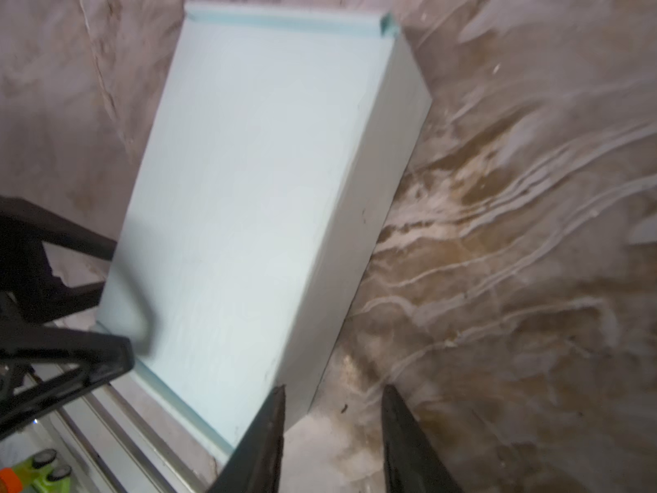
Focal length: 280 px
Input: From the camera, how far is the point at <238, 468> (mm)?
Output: 63 mm
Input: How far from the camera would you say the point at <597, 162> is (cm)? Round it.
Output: 9 cm
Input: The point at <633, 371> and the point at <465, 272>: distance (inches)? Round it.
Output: 2 in
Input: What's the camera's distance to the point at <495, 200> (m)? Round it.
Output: 0.11 m
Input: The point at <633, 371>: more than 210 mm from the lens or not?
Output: no
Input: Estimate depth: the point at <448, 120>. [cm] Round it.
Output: 11 cm
